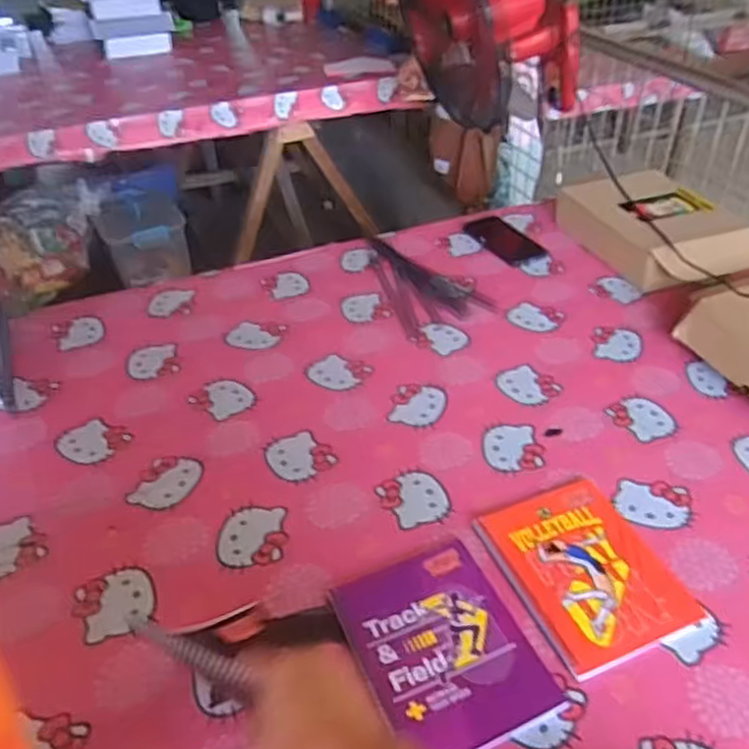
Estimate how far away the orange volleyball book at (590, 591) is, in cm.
72.7
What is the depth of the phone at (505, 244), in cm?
127.4
